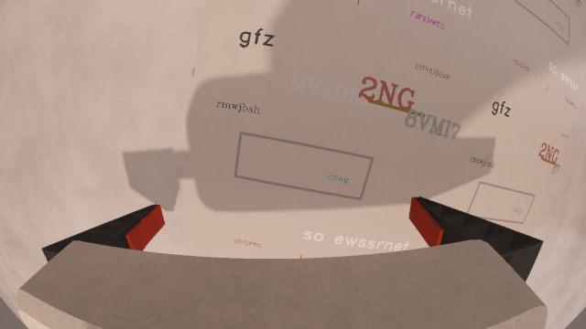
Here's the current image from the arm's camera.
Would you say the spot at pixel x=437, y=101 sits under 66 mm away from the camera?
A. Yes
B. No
B
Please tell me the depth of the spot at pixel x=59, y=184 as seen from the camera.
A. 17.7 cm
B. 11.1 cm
B
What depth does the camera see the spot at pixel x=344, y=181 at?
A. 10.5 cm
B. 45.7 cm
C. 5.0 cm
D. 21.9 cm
A
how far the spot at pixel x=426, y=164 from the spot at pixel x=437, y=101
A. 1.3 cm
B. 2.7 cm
B
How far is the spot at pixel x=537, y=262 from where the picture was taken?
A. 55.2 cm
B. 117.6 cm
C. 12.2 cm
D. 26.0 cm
C
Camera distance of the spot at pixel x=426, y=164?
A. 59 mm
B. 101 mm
B
